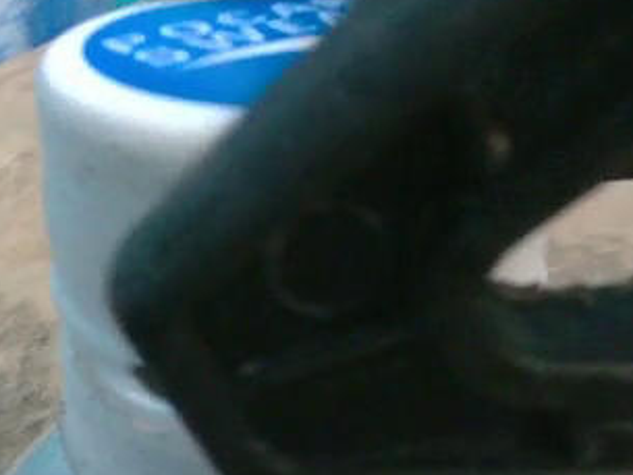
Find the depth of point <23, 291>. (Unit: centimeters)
39.2cm
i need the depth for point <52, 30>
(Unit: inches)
26.3in
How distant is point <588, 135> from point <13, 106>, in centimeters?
56.7cm
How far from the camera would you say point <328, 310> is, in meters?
0.045m
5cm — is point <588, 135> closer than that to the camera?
Yep
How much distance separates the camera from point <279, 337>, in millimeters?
46mm
